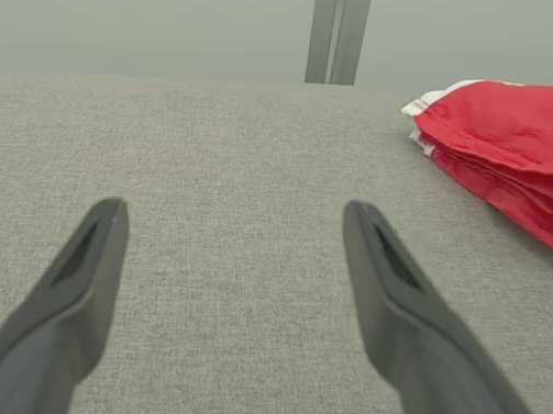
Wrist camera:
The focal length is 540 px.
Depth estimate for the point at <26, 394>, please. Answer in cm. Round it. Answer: 6 cm
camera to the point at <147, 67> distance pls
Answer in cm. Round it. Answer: 81 cm
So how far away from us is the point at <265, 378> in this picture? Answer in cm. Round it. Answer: 23 cm
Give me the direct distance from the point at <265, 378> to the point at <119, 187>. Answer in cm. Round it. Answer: 16 cm
